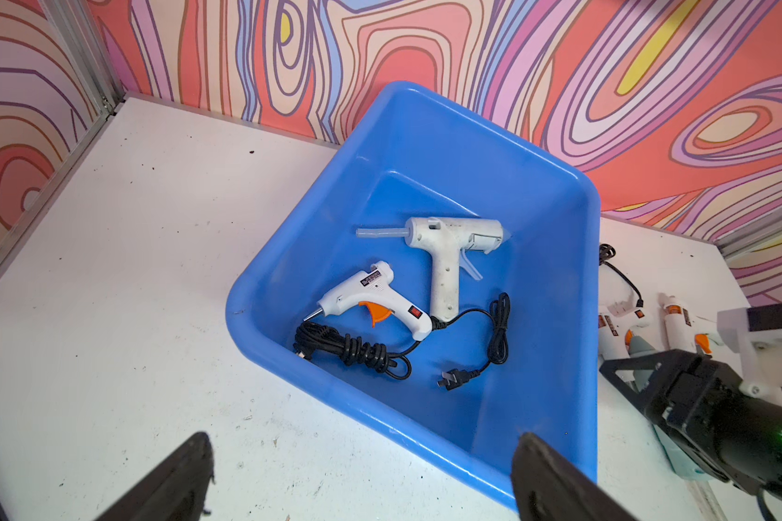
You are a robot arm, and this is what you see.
Prompt: In this picture, the handle seen at (444, 262) is left of the gripper or right?
Response: Right.

Prompt: Give me the fingertip distance to the small white glue gun seen at (367, 289). (Unit: millimeters) No need to be exact.
Response: 282 mm.

Prompt: Suppose you drive the end effector forward by 600 mm. Would you still come up short of the handle seen at (444, 262)? (Y/N)
Response: N.

